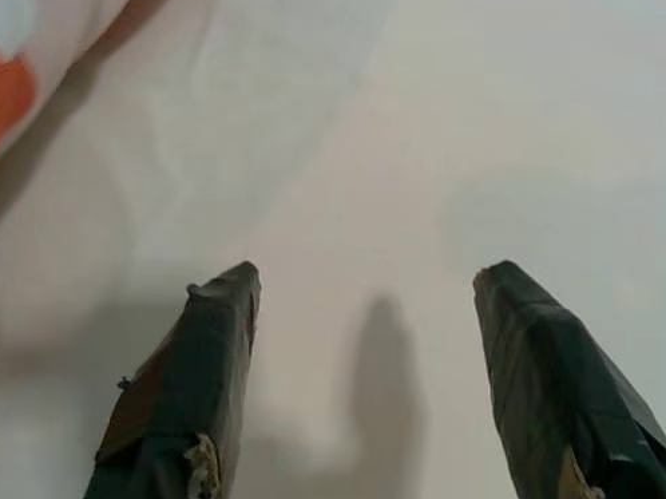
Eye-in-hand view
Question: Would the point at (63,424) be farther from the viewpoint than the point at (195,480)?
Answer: yes

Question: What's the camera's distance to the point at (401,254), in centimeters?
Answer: 15.4 centimetres

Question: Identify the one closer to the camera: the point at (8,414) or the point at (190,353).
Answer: the point at (190,353)

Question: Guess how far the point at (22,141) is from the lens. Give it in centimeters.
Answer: 17.2 centimetres

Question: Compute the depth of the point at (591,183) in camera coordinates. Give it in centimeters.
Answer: 16.1 centimetres

